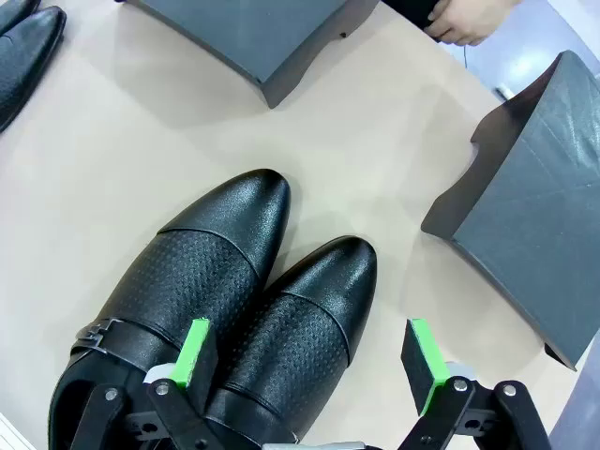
Question: What distance is there between the point at x=392, y=183 and the buckle near x=94, y=332? Answer in cm.
Answer: Straight line: 25.2 centimetres.

Question: What's the straight distance from the point at x=128, y=225 over to the point at x=375, y=337? Answer in cm.
Answer: It's about 21.8 centimetres.

Question: How far is the point at x=80, y=262 located from the point at x=45, y=201? Answer in cm.
Answer: They're about 6.7 centimetres apart.

Question: Need the farther of the buckle near x=94, y=332 and the point at x=80, y=262 from the camera.
Answer: The point at x=80, y=262 lies farther out.

